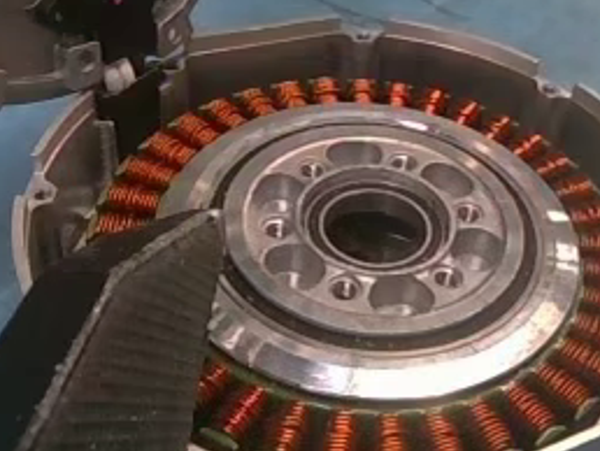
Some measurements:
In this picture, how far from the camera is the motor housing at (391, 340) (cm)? 11.5 centimeters.
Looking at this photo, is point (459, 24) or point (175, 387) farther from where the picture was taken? Point (459, 24).
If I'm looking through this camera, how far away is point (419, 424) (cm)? 10.8 centimeters.
